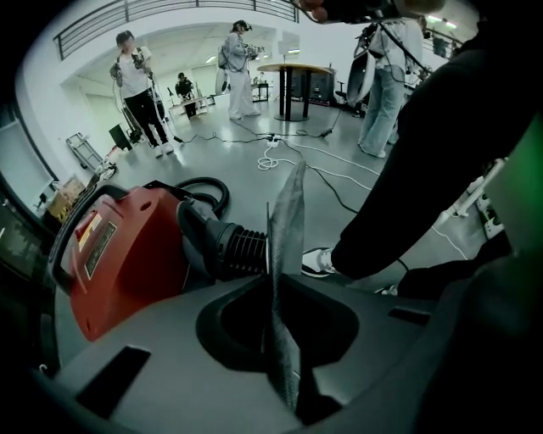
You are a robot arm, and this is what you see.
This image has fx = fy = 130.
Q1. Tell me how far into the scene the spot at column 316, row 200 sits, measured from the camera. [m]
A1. 0.686 metres.

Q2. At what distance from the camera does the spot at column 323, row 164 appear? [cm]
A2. 89.9 centimetres.

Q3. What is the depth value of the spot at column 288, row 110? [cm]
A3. 156.2 centimetres.

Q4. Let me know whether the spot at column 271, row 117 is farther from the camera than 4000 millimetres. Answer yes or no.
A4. No.

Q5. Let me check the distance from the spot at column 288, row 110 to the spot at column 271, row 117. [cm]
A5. 34.4 centimetres.

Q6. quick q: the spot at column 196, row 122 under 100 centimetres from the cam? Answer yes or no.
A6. No.

